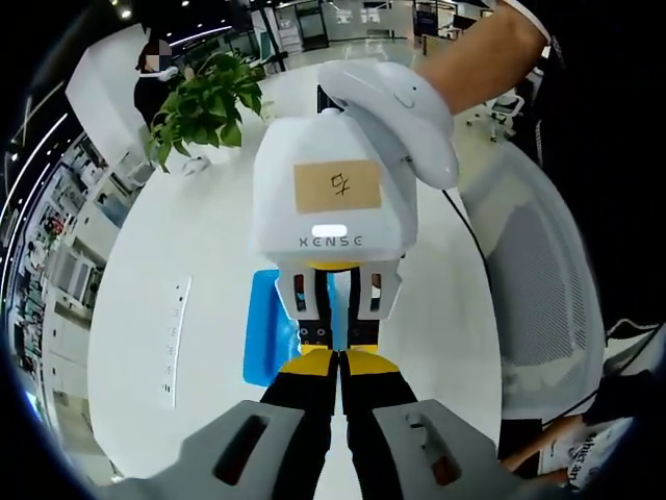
Query: How far into the scene is the container at pixel 265,333, counting from the camera?
Result: 12.3 in.
Query: At what distance from the camera does the point at 295,344 appear?
Result: 12.0 in.
Query: Where along the depth axis is the point at 296,282, counting from the camera?
Result: 5.7 in.
Query: I need to know: is the point at 502,346 nearer the camera than the point at 321,374 is?
Result: Nope.
Query: Quick one: depth of the point at 444,399?
Result: 9.2 in.
Query: I need the actual distance from the point at 502,346 to the point at 321,374, not the on-screen one.
Result: 14.6 in.
